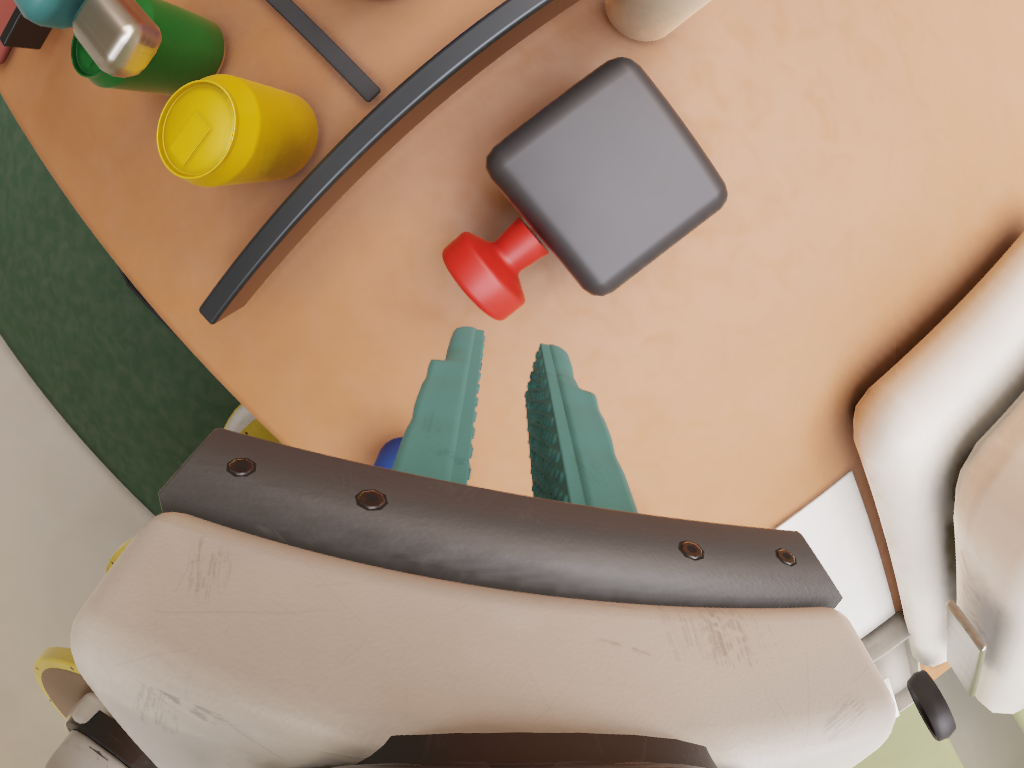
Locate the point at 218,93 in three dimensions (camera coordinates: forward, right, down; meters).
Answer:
(0.173, -0.138, -0.137)

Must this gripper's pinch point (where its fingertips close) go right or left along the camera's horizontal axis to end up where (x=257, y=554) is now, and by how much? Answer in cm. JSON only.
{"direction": "left", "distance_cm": 2.8}

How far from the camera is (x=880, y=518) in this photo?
38.4 centimetres

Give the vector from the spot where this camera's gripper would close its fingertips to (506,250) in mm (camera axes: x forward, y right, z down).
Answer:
(63, 0, -62)

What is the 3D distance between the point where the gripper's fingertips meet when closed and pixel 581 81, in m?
0.150

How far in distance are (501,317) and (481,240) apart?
0.043 m

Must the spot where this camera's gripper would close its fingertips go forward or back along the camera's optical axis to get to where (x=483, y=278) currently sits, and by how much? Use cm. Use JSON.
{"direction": "forward", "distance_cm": 5.3}

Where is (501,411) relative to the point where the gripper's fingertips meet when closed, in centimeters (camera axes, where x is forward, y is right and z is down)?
(17.5, -0.5, 2.7)

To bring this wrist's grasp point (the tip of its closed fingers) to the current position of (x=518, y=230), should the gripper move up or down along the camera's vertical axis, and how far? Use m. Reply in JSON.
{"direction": "up", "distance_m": 0.072}

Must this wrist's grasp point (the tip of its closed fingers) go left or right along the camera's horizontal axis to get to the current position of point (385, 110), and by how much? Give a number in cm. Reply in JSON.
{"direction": "left", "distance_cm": 6.1}

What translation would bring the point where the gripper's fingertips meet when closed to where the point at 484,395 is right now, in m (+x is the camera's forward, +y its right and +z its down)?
(0.169, -0.017, 0.016)

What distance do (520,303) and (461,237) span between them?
47 millimetres

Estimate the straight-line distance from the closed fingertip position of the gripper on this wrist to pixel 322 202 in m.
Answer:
0.151

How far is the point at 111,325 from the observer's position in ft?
3.520

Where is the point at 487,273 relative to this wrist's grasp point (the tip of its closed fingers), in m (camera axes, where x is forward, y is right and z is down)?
(0.052, -0.010, -0.047)

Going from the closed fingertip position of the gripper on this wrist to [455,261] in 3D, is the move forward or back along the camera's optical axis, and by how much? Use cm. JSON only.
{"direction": "forward", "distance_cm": 5.6}

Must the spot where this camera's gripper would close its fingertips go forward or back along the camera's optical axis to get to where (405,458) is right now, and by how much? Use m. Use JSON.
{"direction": "back", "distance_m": 0.090}

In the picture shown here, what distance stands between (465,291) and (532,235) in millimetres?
45

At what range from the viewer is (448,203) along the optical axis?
0.979 ft

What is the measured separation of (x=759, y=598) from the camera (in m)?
0.064
